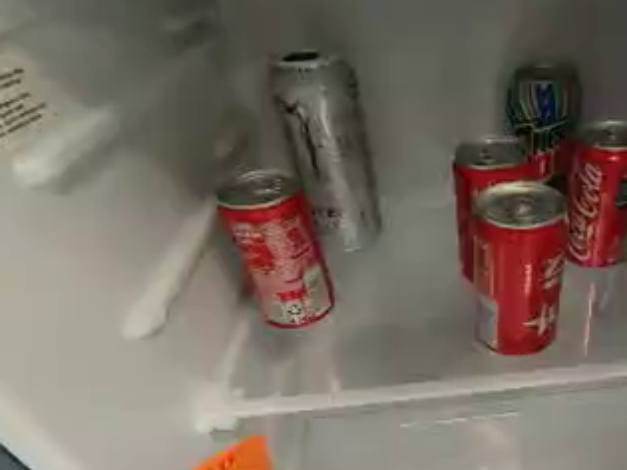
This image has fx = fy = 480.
In camera coordinates, the surface at column 291, row 214 has a depth of 34 centimetres.
The surface at column 6, row 230 sits 23 centimetres from the camera.
Of the surface at column 490, row 226 and the surface at column 420, row 60, the lower depth value goes to the surface at column 490, row 226.
Measured point to point, the surface at column 516, row 307 and the surface at column 420, row 60 are 27 centimetres apart.
The depth of the surface at column 516, row 307 is 27 centimetres.
The Euclidean distance from the surface at column 291, row 214 to the surface at column 490, row 226 measures 13 centimetres.
Looking through the camera, the surface at column 305, row 156 is about 41 centimetres away.
